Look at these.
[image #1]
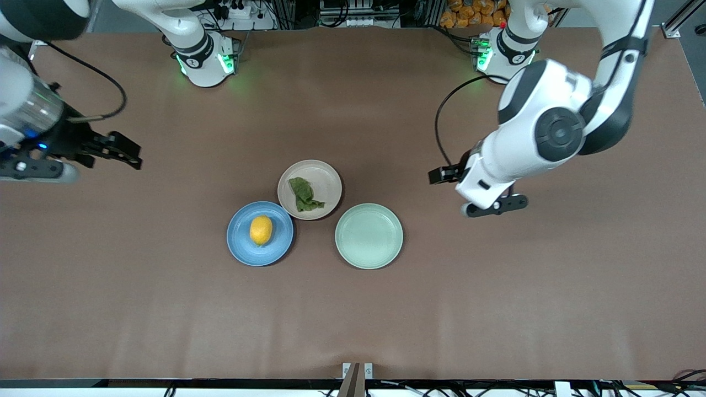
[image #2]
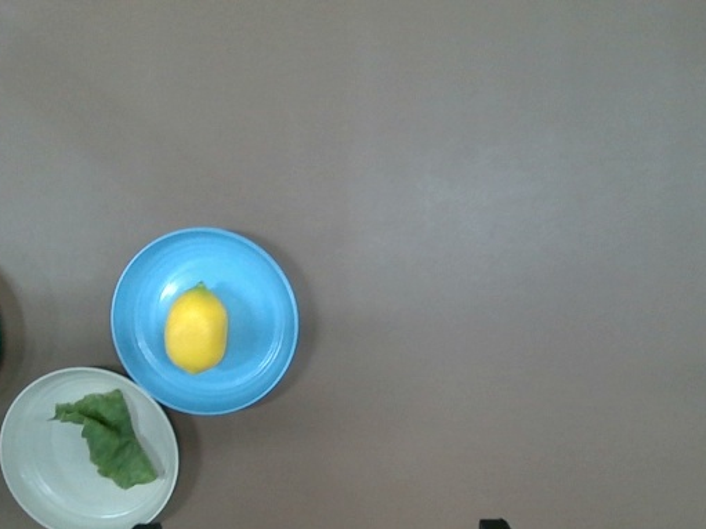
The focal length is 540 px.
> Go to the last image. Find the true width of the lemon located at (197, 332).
6.0 cm
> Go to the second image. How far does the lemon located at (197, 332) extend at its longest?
8.8 cm
